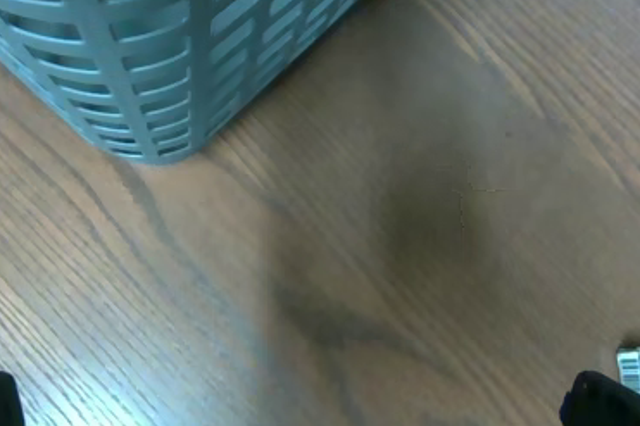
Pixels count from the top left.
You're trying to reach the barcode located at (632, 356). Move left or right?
right

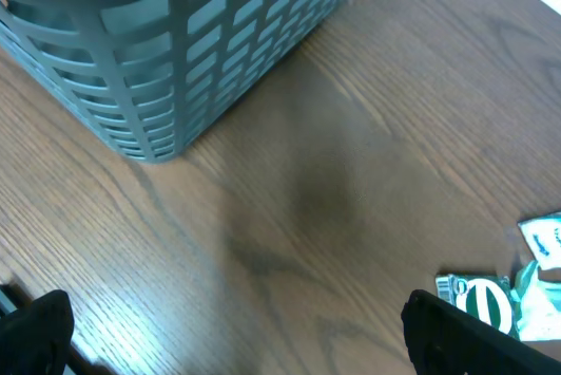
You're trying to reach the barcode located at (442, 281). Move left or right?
right

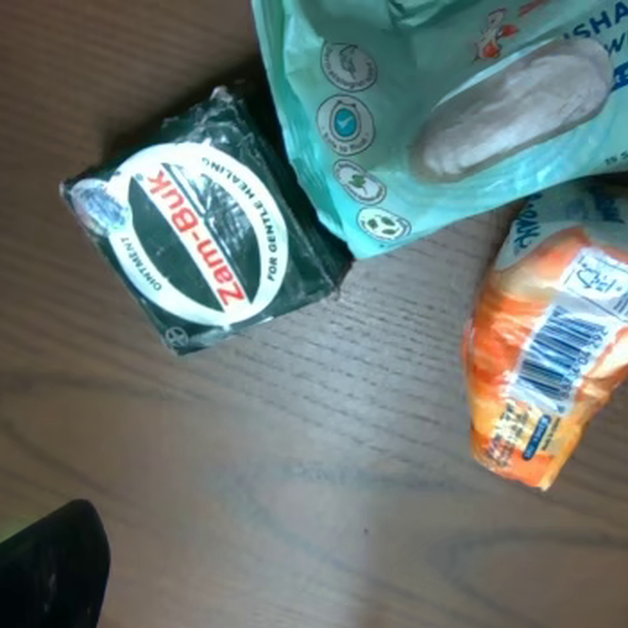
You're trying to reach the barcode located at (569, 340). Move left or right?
right

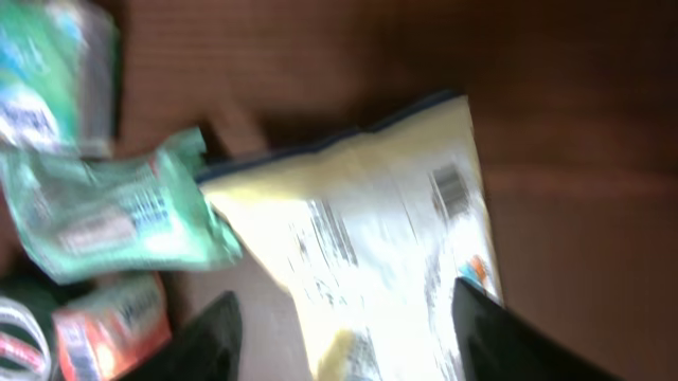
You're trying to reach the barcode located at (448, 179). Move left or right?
right

